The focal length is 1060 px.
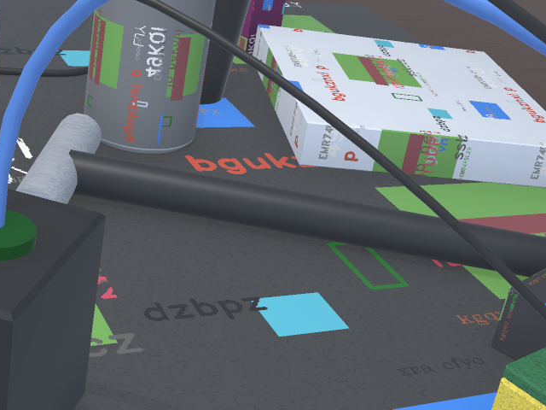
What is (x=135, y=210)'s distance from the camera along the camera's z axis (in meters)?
0.600

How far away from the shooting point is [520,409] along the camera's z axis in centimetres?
45.0

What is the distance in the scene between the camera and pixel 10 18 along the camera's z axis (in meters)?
0.867

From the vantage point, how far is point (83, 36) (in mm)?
858

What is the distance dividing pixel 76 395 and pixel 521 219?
35.8 centimetres

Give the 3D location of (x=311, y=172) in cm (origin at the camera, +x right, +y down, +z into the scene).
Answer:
(2.5, -2.1, 69.2)

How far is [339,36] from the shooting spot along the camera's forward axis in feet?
2.877

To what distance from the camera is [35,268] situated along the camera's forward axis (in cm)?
35.7

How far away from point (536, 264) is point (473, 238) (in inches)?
11.32

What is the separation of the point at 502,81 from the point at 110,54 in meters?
0.345

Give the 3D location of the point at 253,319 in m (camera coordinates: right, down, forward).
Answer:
(-0.009, 0.056, 0.518)

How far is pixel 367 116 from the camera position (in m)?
0.715

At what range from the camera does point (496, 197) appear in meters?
0.709

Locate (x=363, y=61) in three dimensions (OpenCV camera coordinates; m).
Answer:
(0.070, -0.113, 0.826)

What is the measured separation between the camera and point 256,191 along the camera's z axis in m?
0.593
